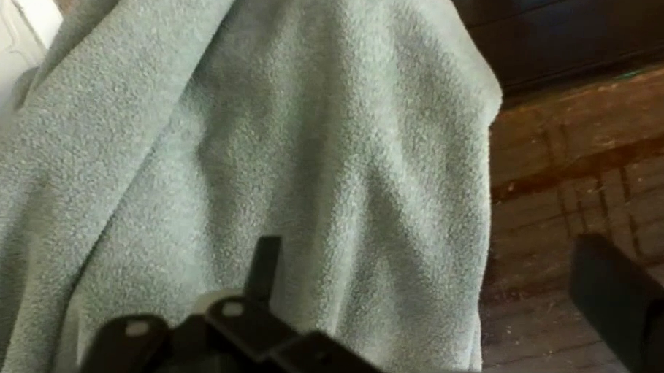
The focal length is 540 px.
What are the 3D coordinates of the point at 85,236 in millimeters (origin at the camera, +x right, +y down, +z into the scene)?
(-84, 17, 183)

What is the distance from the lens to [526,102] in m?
0.206

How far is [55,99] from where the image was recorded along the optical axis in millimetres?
186

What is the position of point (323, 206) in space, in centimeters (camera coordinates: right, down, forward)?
(-0.3, 0.7, 19.4)

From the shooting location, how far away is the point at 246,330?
108 millimetres

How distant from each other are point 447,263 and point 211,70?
4.78 inches

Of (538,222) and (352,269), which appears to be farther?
(538,222)

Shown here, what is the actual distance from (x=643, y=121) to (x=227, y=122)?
16.0 cm

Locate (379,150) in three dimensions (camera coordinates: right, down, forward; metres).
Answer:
(0.017, -0.013, 0.190)

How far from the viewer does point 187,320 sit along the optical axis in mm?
119

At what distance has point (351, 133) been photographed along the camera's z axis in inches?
7.51

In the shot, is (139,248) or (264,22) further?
(264,22)

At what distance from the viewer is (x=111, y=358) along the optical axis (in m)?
0.098

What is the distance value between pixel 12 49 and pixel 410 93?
31.02 inches

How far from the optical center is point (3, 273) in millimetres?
194

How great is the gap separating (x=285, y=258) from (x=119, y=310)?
0.061 meters

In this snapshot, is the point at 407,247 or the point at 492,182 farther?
the point at 492,182

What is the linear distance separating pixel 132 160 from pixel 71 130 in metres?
0.022

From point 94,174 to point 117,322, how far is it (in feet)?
0.303

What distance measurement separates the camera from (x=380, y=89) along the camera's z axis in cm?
19.6

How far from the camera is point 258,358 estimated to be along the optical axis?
3.81 inches
